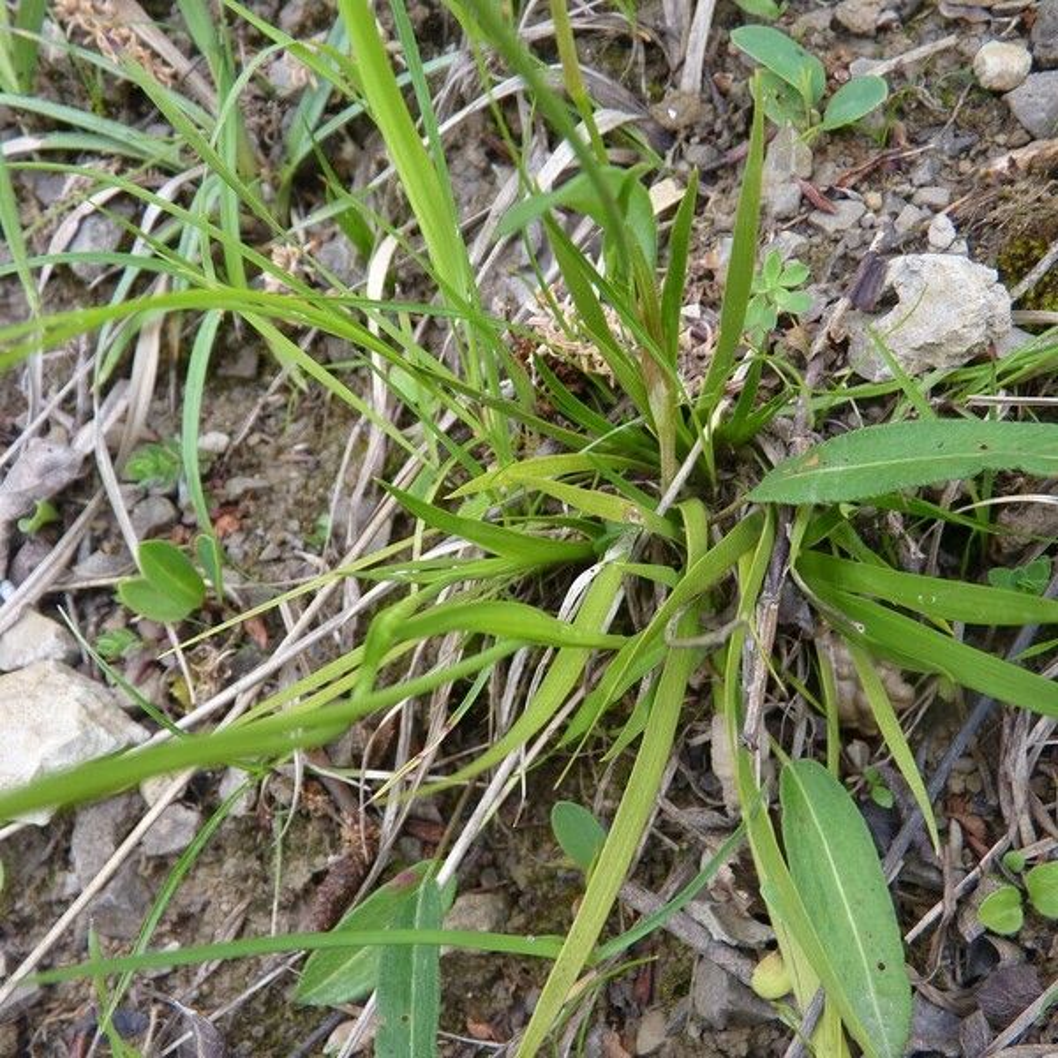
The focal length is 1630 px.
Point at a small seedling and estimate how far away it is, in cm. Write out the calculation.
Position in the image: (804, 85)
Endpoints: (732, 41), (863, 117)
Apparent span = sqrt((863 - 732)^2 + (117 - 41)^2) = 151 px
Real span: about 3.5 cm
Depth = focal length * real span / apparent span = 1630 * 3.5 / 151 = 37.8 cm
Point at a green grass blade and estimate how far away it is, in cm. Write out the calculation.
Position in the image: (304, 946)
Endpoints: (34, 977), (558, 940)
Apparent span = sqrt((558 - 34)^2 + (977 - 940)^2) = 525 px
Real span: about 9.1 cm
Depth = focal length * real span / apparent span = 1630 * 9.1 / 525 = 28.3 cm
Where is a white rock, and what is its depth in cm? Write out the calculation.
Position in the image: (931, 316)
Endpoints: (849, 355), (1000, 284)
Apparent span = sqrt((1000 - 849)^2 + (355 - 284)^2) = 167 px
Real span: about 3.5 cm
Depth = focal length * real span / apparent span = 1630 * 3.5 / 167 = 34.2 cm
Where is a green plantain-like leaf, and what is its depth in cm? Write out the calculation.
Position in the image: (358, 960)
Endpoints: (311, 1005), (422, 863)
Apparent span = sqrt((422 - 311)^2 + (1005 - 863)^2) = 180 px
Real span: about 3.8 cm
Depth = focal length * real span / apparent span = 1630 * 3.8 / 180 = 34.4 cm
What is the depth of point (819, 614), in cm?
34.2
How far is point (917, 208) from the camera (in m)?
0.371
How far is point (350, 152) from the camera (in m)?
0.434
